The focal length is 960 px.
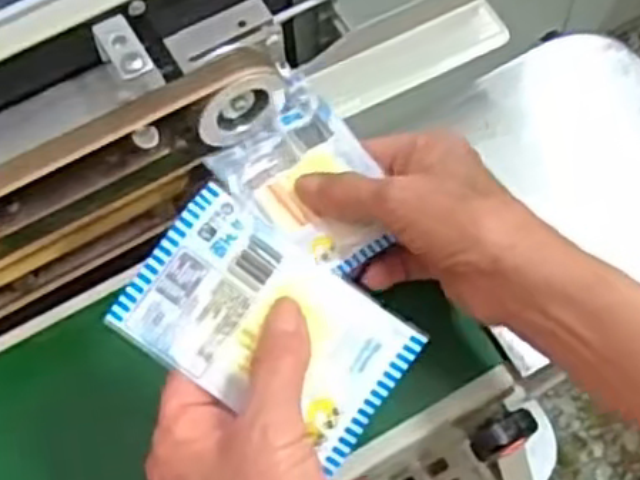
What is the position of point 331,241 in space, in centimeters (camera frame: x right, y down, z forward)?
(0.5, 0.1, 44.6)

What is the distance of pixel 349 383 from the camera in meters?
0.362

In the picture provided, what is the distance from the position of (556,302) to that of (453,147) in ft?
0.306

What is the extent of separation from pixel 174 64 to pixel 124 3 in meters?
0.039

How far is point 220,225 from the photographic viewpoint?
0.360m

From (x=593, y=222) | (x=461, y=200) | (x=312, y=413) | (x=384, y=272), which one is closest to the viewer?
(x=312, y=413)

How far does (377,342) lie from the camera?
1.203 feet

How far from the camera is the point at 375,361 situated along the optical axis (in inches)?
14.38

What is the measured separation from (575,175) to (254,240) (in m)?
0.240

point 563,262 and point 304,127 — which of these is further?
point 304,127

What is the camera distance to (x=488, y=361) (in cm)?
46.6

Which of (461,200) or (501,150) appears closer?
(461,200)

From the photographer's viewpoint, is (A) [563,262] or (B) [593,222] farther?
(B) [593,222]

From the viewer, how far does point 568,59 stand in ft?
1.769

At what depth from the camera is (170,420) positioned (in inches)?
13.55

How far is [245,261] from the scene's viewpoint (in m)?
0.361

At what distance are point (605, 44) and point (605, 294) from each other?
0.214 m

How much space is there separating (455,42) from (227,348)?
8.89 inches

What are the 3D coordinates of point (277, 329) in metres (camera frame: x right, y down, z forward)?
(-0.016, 0.033, 0.347)

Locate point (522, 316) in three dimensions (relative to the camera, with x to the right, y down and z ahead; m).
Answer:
(0.083, 0.031, 0.389)

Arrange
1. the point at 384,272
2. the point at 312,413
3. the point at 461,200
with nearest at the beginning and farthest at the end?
the point at 312,413, the point at 461,200, the point at 384,272

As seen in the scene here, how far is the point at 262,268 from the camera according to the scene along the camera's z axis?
1.188 ft

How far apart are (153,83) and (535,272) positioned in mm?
195
